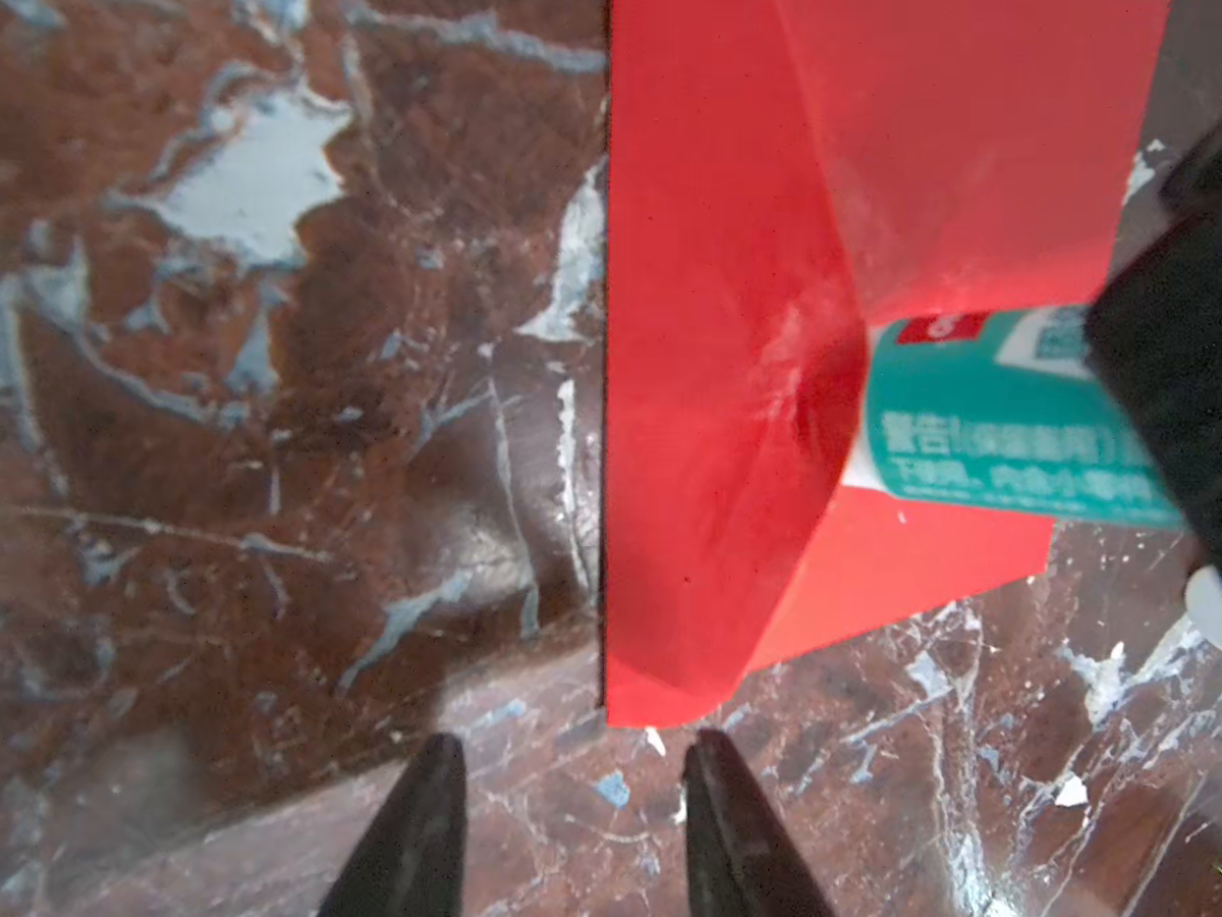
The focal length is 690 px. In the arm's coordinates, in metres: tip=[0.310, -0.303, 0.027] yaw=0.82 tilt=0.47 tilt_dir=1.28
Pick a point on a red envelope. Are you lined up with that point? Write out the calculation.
Red envelope: at (876, 117)
Spot straight below the gripper: (537, 696)
Gap right in the image ≈ 0.055 m
Gap up in the image ≈ 0.082 m
Image right, in the arm's axes = (cos(yaw), sin(yaw)) = (cos(0.82), sin(0.82)) = (0.682, 0.731)
Image up, in the arm's axes = (-sin(yaw), cos(yaw)) = (-0.731, 0.682)
Move = gap right × image right + gap up × image up = 0.055 × (0.682, 0.731) + 0.082 × (-0.731, 0.682) = (-0.022, 0.096) m
New position = tip + move = (0.310, -0.303) + (-0.022, 0.096) = (0.288, -0.207) m
Distance to move = √((-0.022)² + 0.096²) = 0.098 m
Lined up (within 0.02 m)? 0.098 ≥ 0.02, so no
